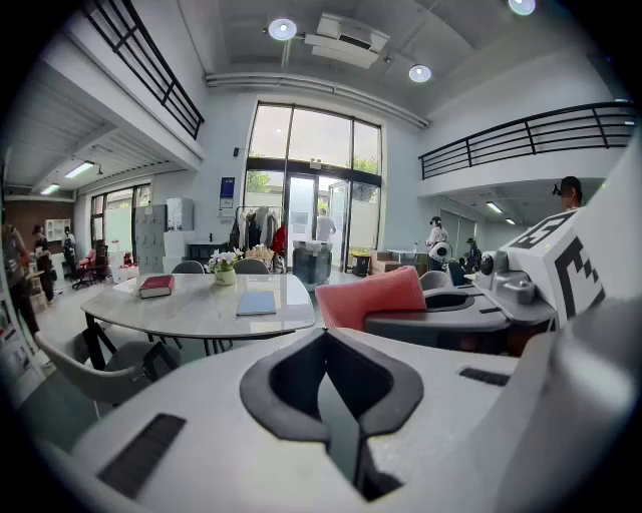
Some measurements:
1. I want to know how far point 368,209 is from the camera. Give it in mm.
4005
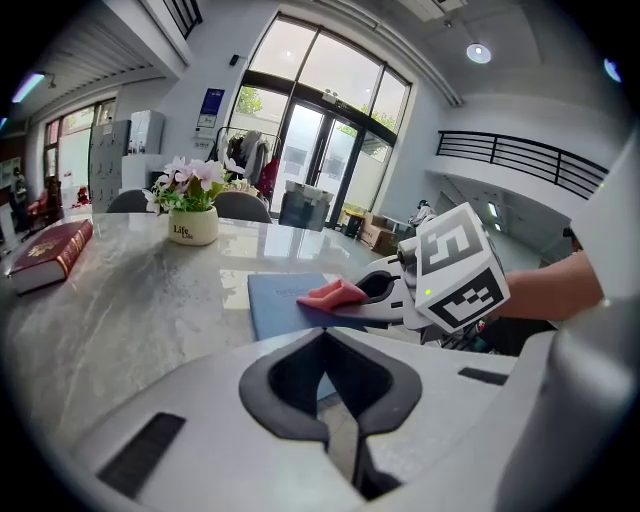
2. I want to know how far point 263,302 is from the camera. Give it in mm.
210
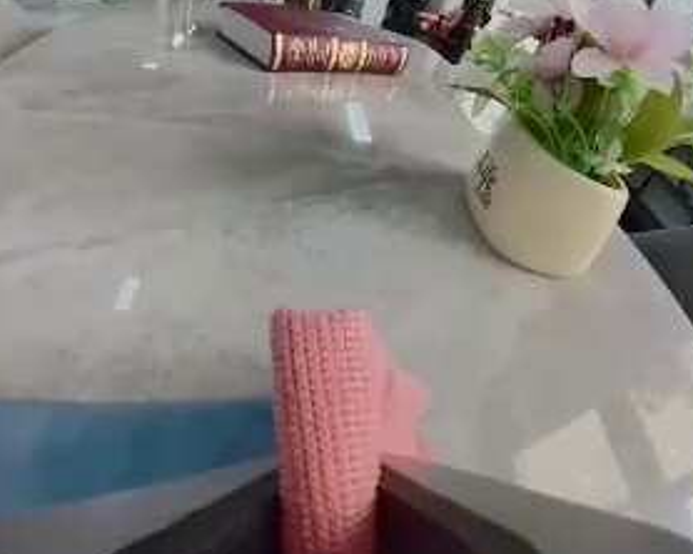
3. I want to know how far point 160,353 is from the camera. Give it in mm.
146
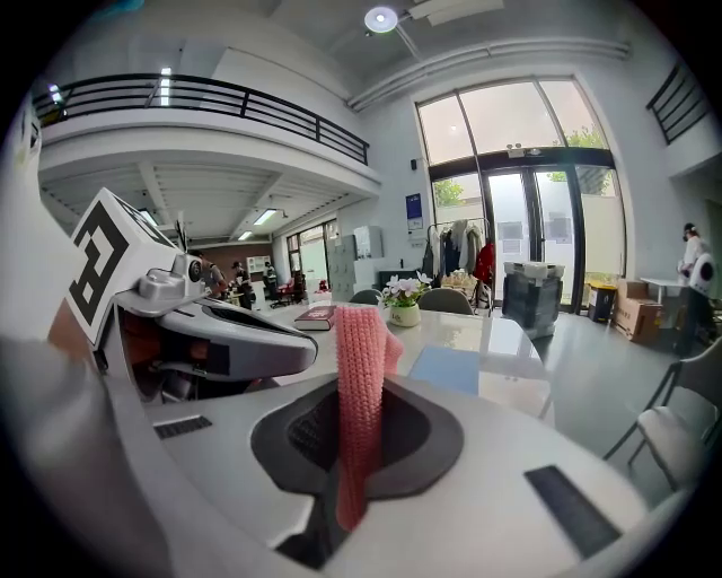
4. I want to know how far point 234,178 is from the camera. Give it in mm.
2257
